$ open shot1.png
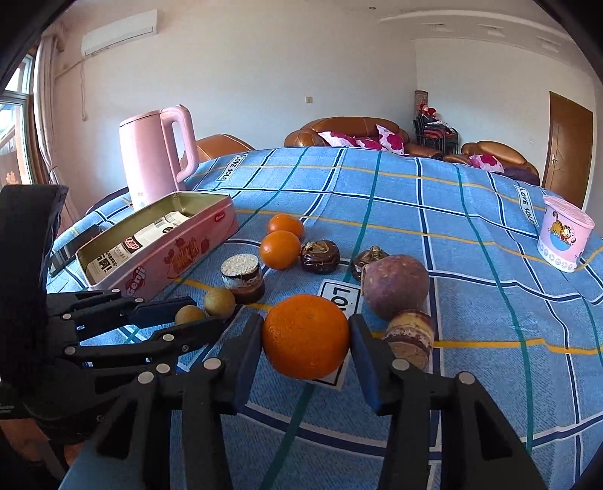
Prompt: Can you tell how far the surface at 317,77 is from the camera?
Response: 2217 millimeters

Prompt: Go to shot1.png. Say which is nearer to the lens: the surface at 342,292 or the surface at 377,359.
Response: The surface at 377,359

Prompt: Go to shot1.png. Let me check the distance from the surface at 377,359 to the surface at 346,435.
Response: 59 millimeters

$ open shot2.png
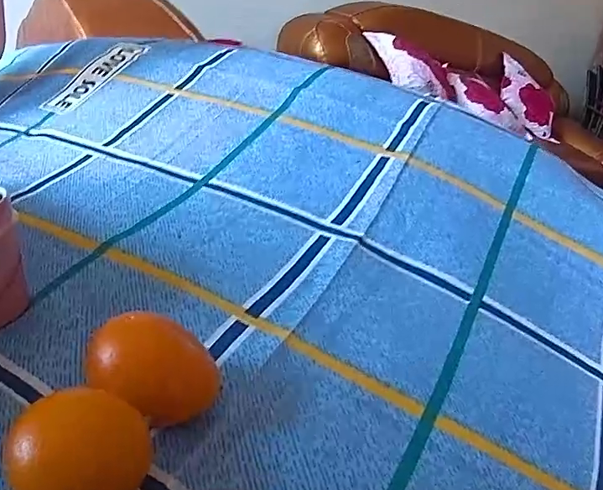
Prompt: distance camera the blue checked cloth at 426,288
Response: 233 millimeters

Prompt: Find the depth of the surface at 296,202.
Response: 271 millimeters

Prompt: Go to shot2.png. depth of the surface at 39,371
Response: 154 millimeters

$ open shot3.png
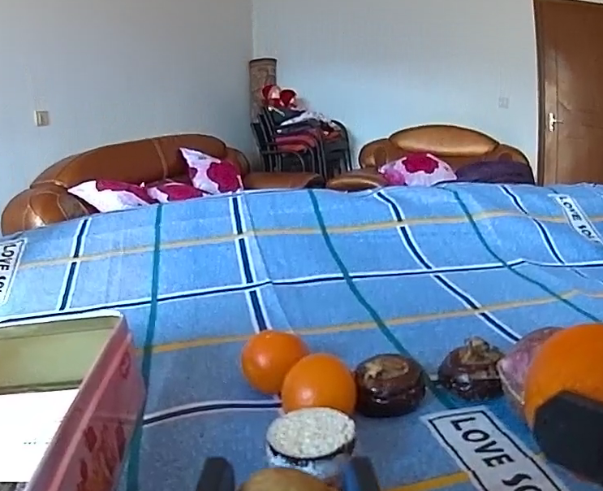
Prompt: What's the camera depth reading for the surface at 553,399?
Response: 101 millimeters

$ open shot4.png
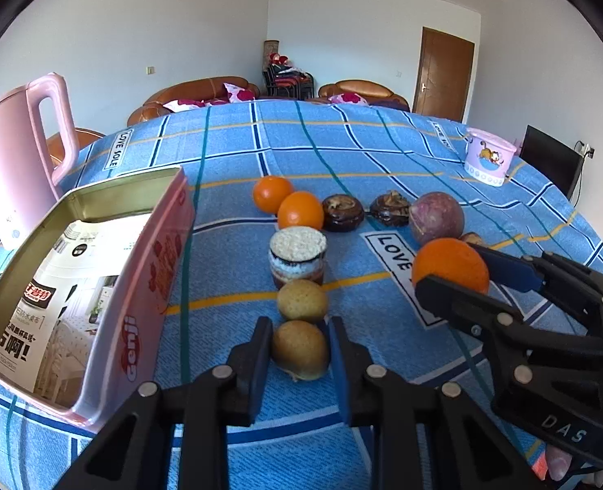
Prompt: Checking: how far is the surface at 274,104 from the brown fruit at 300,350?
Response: 417 millimeters

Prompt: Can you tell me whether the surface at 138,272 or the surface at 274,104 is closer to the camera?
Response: The surface at 138,272

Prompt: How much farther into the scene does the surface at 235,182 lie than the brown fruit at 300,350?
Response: 162 millimeters

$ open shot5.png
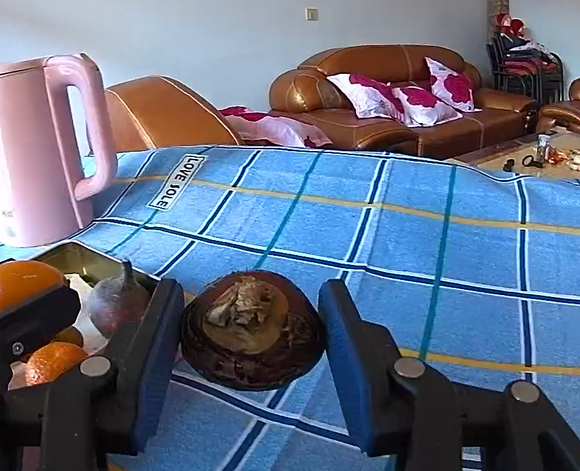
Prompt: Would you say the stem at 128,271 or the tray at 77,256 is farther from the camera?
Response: The tray

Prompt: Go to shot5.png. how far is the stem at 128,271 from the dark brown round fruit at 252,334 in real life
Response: 191 millimeters

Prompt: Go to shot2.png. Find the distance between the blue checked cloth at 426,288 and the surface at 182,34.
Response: 1025 millimeters

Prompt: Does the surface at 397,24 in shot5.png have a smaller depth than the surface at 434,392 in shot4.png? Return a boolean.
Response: False

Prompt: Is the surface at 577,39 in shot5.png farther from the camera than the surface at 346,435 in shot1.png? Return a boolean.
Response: True

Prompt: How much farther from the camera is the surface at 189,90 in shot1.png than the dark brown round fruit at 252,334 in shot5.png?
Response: 1494 millimeters

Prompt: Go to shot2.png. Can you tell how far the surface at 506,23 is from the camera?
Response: 3020 millimeters

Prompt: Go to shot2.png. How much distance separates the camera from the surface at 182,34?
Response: 1075 millimeters

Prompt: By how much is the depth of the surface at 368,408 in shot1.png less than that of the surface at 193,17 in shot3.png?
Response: 3638 millimeters

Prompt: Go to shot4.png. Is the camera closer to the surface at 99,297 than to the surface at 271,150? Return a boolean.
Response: True

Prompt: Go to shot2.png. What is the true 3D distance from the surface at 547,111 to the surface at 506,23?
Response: 718 millimeters

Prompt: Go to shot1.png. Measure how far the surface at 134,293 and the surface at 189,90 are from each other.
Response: 2409 millimeters

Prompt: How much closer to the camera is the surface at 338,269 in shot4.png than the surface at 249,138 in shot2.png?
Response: 146 millimeters

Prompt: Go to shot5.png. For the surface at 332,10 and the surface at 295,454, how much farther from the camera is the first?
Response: 2399 millimeters

